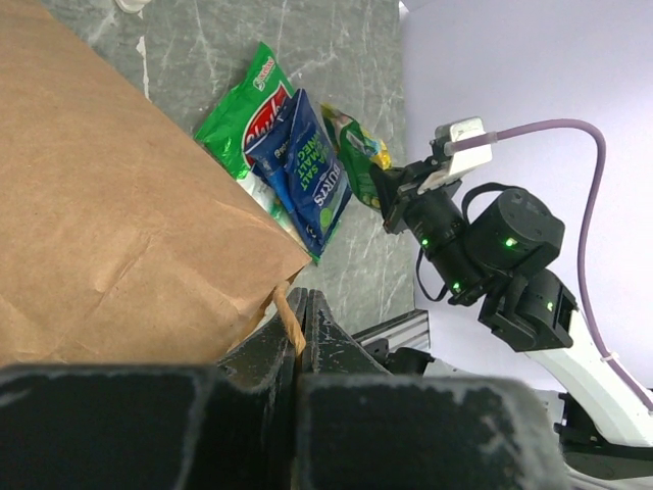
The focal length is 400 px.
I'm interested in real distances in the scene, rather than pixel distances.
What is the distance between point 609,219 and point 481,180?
246 millimetres

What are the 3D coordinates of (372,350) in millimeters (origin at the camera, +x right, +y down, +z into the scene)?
(91, 197, 766)

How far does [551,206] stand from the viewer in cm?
76.9

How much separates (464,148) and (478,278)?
0.416ft

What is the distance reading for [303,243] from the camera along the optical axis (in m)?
0.62

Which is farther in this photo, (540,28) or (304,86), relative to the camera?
(540,28)

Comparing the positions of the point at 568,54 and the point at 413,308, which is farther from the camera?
the point at 413,308

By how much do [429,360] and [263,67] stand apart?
0.51m

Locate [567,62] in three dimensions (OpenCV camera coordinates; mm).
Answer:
(449, -343, 732)

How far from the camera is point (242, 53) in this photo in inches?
21.93

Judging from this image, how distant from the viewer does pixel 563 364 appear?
1.373ft

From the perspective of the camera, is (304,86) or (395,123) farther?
(395,123)

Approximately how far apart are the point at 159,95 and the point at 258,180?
0.16 metres

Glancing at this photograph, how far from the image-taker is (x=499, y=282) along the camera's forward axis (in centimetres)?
39.4

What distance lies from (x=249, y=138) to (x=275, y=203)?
0.343ft

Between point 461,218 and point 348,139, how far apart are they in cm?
17.2

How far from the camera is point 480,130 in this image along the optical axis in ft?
1.23

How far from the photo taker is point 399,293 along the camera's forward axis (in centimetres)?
87.5

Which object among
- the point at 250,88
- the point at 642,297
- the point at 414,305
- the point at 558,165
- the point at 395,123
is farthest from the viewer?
the point at 414,305

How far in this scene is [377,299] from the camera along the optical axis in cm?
80.6

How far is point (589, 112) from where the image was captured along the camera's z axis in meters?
0.72

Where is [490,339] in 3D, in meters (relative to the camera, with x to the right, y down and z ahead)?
(0.363, 0.202, 0.876)

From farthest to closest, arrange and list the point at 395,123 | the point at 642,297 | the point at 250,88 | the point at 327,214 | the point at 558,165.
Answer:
the point at 395,123 > the point at 558,165 > the point at 642,297 > the point at 327,214 > the point at 250,88
